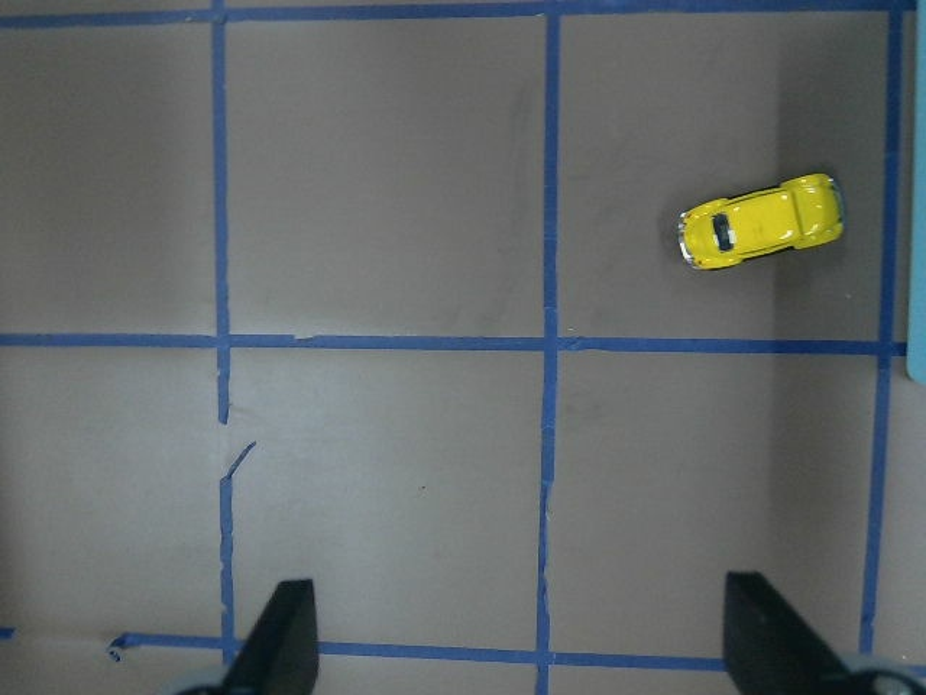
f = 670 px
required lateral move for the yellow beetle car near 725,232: Right
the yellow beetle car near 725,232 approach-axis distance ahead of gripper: 0.303 m
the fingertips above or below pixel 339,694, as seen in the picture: Above
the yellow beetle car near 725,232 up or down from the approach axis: Up
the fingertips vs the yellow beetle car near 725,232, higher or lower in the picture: Lower
